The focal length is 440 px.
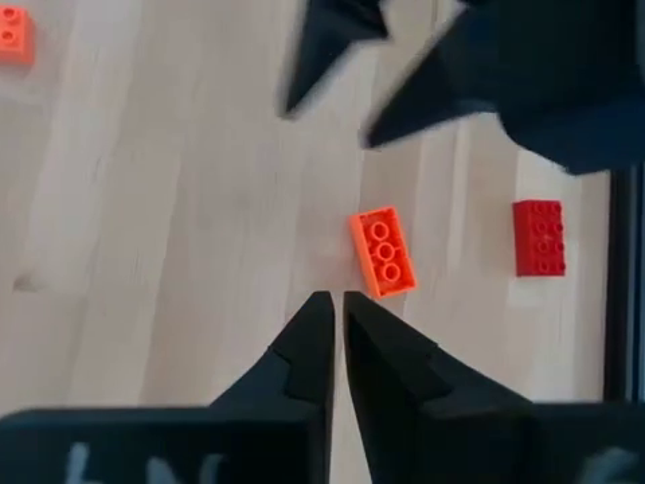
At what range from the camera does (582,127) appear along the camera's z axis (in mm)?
118

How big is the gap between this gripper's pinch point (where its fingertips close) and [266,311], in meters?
0.222

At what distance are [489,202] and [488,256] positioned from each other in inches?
1.84

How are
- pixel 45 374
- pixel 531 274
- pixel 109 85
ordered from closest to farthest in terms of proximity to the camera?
pixel 45 374 < pixel 109 85 < pixel 531 274

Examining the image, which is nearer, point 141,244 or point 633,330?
point 141,244

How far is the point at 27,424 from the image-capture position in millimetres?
33

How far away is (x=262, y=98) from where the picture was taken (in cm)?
34.0

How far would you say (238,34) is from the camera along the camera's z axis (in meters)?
0.341

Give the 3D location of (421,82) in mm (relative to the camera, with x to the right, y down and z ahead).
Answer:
(45, -73, 204)

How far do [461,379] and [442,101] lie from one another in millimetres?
155

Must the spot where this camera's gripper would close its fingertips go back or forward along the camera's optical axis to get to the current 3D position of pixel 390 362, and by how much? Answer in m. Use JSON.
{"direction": "back", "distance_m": 0.037}

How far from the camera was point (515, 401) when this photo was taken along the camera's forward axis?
0.062 metres

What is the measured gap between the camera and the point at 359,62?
1.201ft

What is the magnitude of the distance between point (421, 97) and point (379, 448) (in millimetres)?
164

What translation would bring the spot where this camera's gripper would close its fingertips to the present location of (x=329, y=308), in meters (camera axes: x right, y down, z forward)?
(-0.001, -0.004, -0.015)

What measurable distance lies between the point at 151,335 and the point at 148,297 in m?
0.027

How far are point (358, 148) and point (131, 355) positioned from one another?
233 millimetres

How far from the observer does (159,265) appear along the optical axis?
0.306 m

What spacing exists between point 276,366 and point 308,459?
0.031 metres

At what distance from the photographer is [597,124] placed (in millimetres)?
115

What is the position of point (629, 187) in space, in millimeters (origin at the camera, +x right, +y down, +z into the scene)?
(279, -50, 414)

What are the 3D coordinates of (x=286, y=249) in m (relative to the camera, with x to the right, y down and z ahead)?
(-0.028, 0.006, 0.333)

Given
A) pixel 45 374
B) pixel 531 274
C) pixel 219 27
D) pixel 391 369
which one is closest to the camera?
pixel 391 369

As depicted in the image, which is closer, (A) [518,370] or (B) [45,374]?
(B) [45,374]

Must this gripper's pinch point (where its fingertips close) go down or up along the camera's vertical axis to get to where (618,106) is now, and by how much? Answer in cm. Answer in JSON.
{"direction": "up", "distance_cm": 5.0}

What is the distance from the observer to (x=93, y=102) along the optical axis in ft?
1.000
